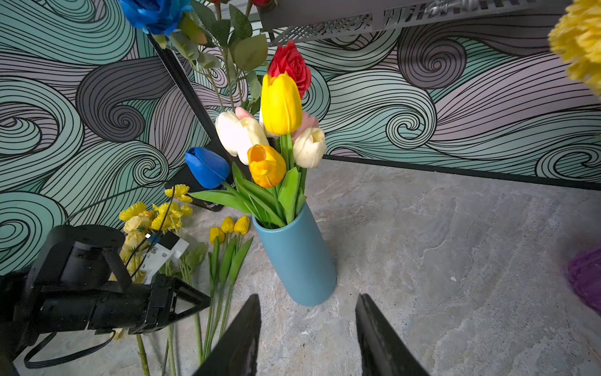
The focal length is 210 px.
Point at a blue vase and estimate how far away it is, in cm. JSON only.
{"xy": [297, 251], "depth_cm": 28.5}
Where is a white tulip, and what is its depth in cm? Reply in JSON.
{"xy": [310, 144], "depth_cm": 19.5}
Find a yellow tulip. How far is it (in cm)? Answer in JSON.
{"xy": [280, 97], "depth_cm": 16.0}
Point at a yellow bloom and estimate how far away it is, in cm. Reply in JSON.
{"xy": [138, 206], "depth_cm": 54.4}
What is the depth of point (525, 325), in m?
0.313
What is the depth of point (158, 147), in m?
0.675
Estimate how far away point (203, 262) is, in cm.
51.3
